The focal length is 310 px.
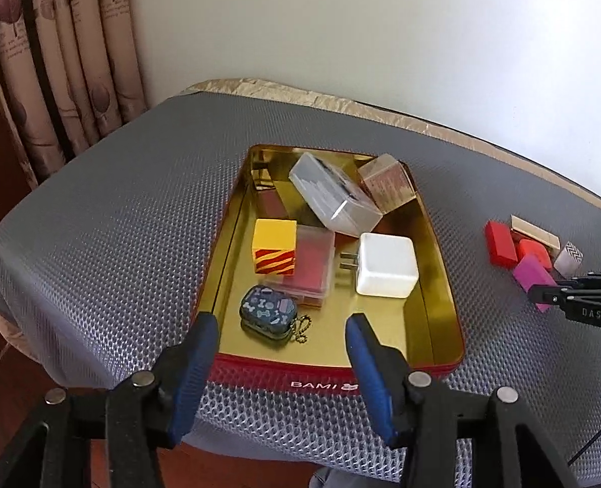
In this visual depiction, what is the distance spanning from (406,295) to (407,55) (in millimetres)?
515

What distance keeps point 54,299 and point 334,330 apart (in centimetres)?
28.3

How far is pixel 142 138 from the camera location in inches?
17.81

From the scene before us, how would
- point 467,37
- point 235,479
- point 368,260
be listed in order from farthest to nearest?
1. point 235,479
2. point 467,37
3. point 368,260

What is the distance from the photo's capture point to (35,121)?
50.1 centimetres

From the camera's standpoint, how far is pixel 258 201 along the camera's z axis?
322 mm

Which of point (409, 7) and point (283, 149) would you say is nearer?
point (283, 149)

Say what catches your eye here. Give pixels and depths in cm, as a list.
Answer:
- patterned earbud case [269,312]: 22.8 cm
- white charger [387,264]: 26.0 cm
- red toffee tin [443,286]: 23.2 cm
- yellow striped cube [275,247]: 22.8 cm
- mat [110,231]: 30.2 cm

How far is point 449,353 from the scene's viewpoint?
0.20m

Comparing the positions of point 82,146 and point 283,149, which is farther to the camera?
point 82,146

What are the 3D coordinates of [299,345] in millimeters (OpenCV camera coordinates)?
(0, 81, 236)

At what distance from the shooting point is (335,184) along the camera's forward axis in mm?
289

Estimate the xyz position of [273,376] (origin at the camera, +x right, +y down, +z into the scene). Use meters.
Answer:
(-0.016, 0.084, 0.184)

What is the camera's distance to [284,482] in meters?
0.59

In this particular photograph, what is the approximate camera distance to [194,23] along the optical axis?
609mm

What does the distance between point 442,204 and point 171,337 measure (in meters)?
0.36

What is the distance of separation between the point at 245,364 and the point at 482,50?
2.126 feet

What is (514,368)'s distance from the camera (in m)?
0.22
